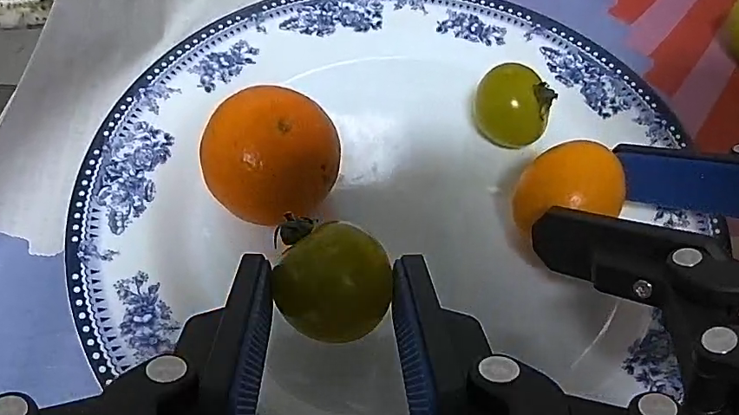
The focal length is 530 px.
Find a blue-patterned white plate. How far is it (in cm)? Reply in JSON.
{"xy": [130, 153], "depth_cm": 17.0}
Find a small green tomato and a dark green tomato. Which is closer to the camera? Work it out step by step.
Small green tomato: at (509, 106), depth ≈ 17.0 cm
Dark green tomato: at (331, 296), depth ≈ 11.2 cm
Depths: 11.2 < 17.0
Closer: dark green tomato
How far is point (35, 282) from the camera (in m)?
0.163
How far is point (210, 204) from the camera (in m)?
0.165
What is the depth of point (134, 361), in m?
0.122
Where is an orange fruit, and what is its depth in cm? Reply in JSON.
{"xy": [570, 185], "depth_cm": 13.7}
